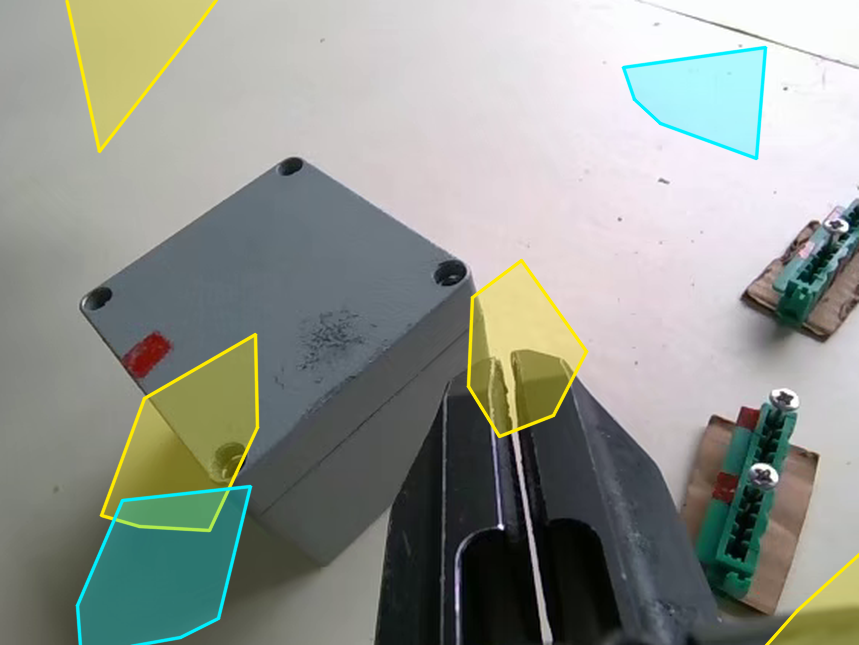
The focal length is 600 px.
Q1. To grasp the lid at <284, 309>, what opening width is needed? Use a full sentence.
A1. A gripper closing on the lid at <284, 309> needs an opening of about 7 cm.

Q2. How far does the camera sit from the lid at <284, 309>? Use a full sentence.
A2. The camera is separated from the lid at <284, 309> by 13 cm.

